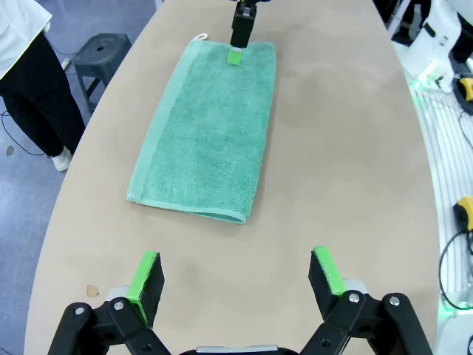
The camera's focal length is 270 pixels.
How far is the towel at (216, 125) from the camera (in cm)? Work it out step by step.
Physical span: about 17.9 cm
Edge pixels: (155, 113), (266, 136)
Span in pixels = sqrt((266 - 155)^2 + (136 - 113)^2) = 113 px
Distance = focal length * physical span / span in pixels = 270 * 17.9 / 113 = 42.8 cm
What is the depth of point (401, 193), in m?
0.37
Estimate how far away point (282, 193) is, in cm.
36.4
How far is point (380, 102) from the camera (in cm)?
44.7
